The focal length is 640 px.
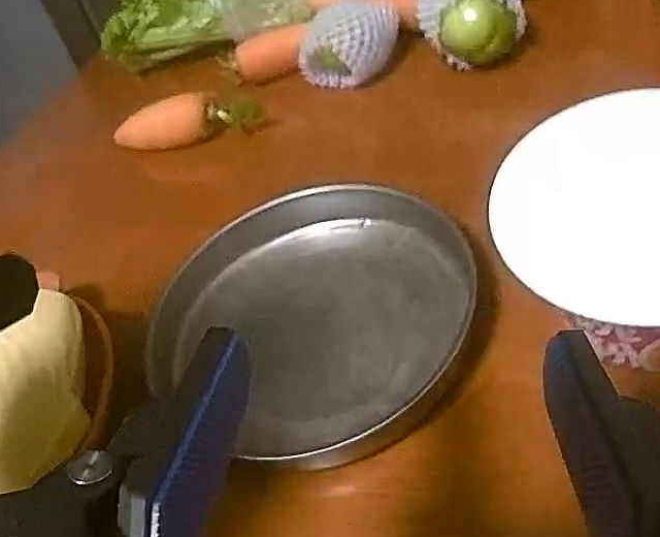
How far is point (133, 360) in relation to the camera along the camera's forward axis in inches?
11.39

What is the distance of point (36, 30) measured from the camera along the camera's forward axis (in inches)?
33.92

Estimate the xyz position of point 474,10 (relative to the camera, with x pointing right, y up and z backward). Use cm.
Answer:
(7.9, 14.2, -32.5)

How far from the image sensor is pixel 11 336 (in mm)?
277

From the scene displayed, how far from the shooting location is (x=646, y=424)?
84 mm

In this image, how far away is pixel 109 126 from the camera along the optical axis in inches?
18.75

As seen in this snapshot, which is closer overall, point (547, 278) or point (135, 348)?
point (547, 278)

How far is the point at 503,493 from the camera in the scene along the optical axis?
19.2 cm

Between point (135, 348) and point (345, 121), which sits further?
point (345, 121)

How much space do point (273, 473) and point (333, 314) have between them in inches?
2.86

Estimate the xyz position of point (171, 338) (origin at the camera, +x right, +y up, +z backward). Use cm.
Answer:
(-6.9, -3.1, -27.1)

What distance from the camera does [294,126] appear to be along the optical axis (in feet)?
1.255

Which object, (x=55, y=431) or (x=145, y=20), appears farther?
(x=145, y=20)

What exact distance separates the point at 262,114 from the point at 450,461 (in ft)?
0.806

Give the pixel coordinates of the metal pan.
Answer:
[332, 317]

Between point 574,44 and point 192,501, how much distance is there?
35.0cm

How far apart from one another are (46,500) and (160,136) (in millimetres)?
352

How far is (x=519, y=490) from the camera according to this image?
0.190 metres
